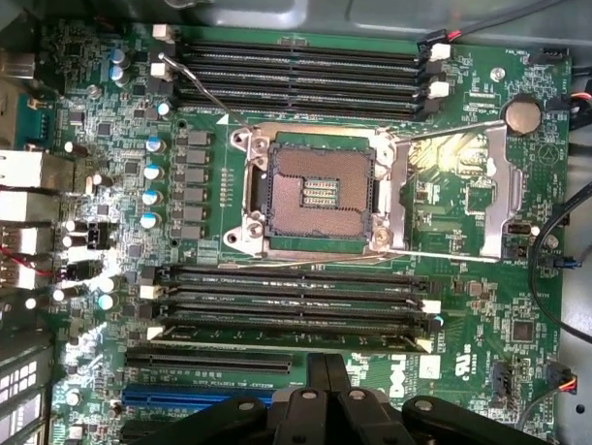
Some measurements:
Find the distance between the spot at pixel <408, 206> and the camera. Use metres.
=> 0.218 metres
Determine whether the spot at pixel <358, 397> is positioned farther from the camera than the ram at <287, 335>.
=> no
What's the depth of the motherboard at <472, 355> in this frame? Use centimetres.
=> 21.6 centimetres
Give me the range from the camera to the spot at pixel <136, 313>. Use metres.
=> 0.212 metres
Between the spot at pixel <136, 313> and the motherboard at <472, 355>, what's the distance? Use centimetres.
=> 19.2 centimetres
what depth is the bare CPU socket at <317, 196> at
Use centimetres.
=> 21.6 centimetres
